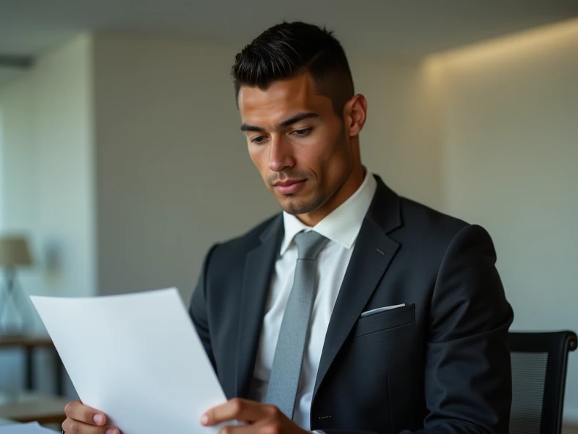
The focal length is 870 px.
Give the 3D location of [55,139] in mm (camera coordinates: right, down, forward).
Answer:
(-1797, -594, 6719)

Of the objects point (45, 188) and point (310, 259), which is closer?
point (310, 259)

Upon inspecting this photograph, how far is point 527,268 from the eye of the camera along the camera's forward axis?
6594 millimetres

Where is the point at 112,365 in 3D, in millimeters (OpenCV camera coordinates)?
(-277, 233, 1371)

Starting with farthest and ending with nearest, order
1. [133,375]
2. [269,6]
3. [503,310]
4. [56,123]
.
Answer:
[56,123], [269,6], [503,310], [133,375]

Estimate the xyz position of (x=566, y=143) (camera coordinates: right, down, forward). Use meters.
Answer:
(2.00, -0.53, 6.31)

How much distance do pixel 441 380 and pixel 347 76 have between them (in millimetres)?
673

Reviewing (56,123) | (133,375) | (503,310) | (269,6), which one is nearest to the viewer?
(133,375)

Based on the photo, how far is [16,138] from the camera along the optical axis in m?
7.56

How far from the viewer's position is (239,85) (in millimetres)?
1820

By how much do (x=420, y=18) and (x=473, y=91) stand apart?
136cm

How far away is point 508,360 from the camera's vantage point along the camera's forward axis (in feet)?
5.20

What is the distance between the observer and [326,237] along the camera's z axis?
1.87 metres

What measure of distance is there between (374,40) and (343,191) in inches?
196

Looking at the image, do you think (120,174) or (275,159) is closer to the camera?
(275,159)

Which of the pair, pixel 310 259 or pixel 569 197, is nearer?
pixel 310 259

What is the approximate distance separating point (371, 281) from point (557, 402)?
416 millimetres

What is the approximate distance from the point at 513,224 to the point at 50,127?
366cm

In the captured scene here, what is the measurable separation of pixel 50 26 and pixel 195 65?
1086mm

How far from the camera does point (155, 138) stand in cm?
628

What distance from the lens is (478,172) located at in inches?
280

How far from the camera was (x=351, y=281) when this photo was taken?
175cm

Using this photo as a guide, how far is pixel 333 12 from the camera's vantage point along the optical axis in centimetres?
575
